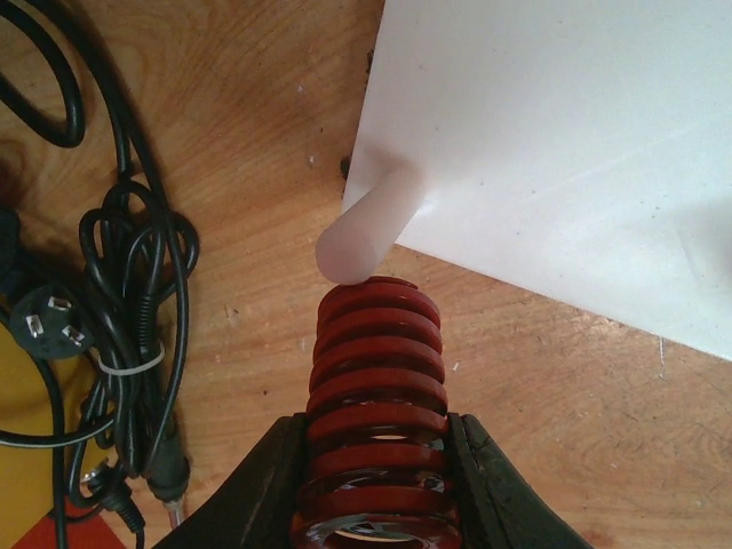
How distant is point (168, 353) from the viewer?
0.758 feet

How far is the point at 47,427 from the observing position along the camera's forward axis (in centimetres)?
22.3

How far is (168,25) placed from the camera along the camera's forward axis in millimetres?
156

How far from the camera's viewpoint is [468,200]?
140mm

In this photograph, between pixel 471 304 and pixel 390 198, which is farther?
pixel 471 304

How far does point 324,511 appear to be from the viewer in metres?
0.071

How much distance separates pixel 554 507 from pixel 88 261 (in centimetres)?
22.7

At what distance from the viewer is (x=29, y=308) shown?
0.203 meters

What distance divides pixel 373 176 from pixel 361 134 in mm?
14

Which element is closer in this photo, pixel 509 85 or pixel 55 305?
pixel 509 85

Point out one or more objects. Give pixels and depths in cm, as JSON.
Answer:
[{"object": "large red spring", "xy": [374, 378], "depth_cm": 8.4}, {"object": "white peg board", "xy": [572, 126], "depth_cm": 12.2}]

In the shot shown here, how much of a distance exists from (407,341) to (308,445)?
0.090ft

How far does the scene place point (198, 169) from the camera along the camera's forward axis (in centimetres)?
17.9

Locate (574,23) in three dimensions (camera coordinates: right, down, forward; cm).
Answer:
(5.1, -6.5, 11.1)

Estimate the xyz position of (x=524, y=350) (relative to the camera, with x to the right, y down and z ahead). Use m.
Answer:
(0.058, 0.027, 0.172)

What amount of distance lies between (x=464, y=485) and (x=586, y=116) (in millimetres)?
101

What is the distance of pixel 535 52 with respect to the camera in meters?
0.117

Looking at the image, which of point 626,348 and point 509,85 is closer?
point 509,85
